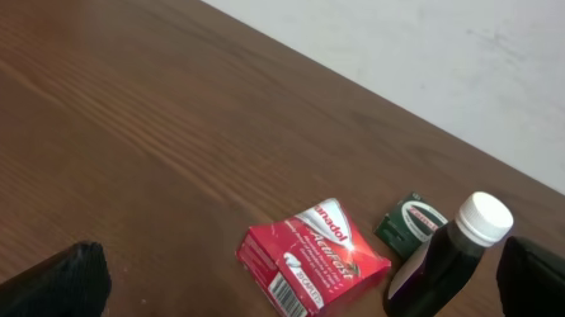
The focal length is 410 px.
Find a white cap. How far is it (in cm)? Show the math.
Position in the image: (484, 219)
Edge pixels: (466, 236), (501, 202)
Size in the image = √((501 - 466)² + (236 - 202)²) = 49 px
True size ≈ 3.3 cm
Distance = focal length × true size / size in the image = 410 × 3.3 / 49 = 27.6 cm
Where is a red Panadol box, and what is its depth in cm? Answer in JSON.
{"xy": [306, 254], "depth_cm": 27.2}
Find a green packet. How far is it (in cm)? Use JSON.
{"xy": [413, 221], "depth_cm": 36.3}
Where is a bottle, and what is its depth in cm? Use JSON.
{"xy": [436, 271], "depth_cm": 27.4}
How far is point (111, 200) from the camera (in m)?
0.294
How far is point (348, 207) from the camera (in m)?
0.388
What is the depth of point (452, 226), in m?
0.271
